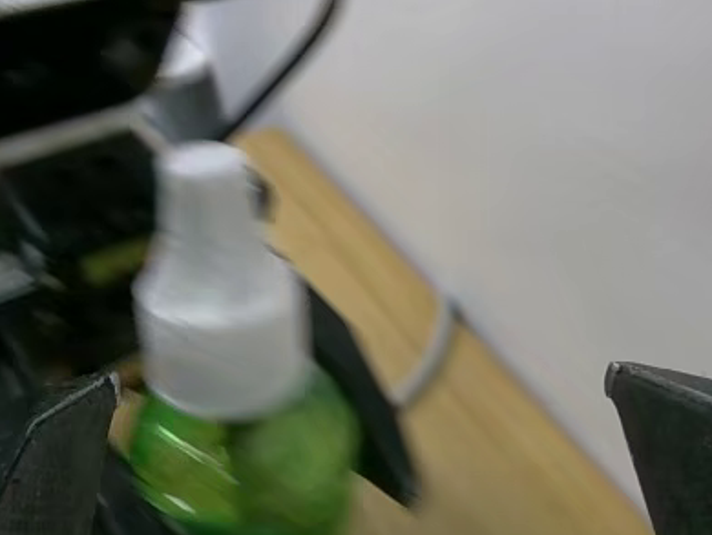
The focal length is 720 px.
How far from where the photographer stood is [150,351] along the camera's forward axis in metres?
0.128

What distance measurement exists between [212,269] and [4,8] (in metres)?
0.052

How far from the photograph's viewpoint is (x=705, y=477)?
82mm

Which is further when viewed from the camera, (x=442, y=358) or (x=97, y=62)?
(x=442, y=358)

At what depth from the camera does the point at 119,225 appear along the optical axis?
0.502 feet

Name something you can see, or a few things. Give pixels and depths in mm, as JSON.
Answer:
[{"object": "bottle", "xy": [225, 411], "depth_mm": 129}]

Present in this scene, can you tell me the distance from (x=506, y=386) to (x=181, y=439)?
0.997 feet

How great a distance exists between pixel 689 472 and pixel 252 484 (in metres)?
0.076

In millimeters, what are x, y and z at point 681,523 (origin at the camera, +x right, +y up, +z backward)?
(39, -31, -87)

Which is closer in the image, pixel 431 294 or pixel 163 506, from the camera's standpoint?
pixel 163 506

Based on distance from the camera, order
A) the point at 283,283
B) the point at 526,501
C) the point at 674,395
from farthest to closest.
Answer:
the point at 526,501 → the point at 283,283 → the point at 674,395

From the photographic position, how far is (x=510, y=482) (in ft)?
1.185

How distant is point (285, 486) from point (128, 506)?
0.031 m

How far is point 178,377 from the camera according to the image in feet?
0.414

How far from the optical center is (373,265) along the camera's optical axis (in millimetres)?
496

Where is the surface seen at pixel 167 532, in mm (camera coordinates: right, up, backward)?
(-36, -51, -132)

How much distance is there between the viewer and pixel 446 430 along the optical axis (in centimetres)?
38.9

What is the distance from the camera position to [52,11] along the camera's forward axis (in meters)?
0.114
